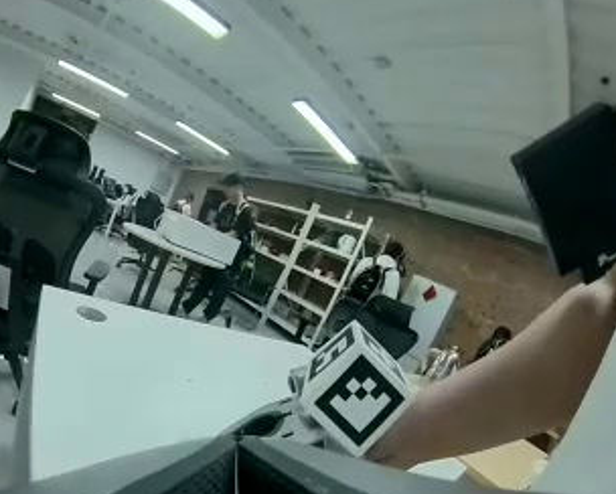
Input: Which one is more distant from the lens: the spot at pixel (292,142) or the spot at pixel (280,480)?
Output: the spot at pixel (292,142)
Input: Which one is closer to the lens, the spot at pixel (167,339) or the spot at pixel (278,75), in this image?
Output: the spot at pixel (167,339)
Input: dist the spot at pixel (276,118) to the spot at pixel (485,322)?
Output: 3.77 m
